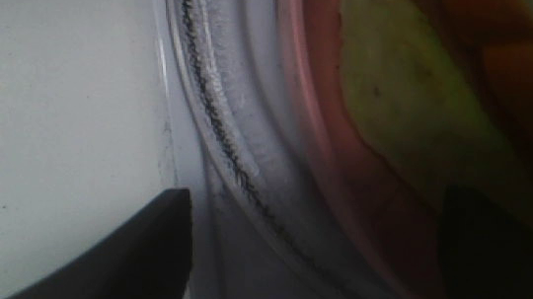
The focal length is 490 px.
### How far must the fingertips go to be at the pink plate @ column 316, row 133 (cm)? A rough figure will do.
Close to 2 cm.

